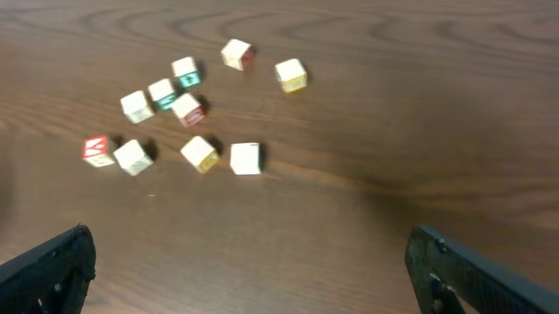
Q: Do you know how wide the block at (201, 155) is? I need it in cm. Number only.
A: 4.3
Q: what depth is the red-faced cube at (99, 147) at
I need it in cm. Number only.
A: 42.0
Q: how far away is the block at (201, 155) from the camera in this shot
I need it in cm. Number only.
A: 38.7
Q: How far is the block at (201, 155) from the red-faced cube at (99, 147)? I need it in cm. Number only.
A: 14.5
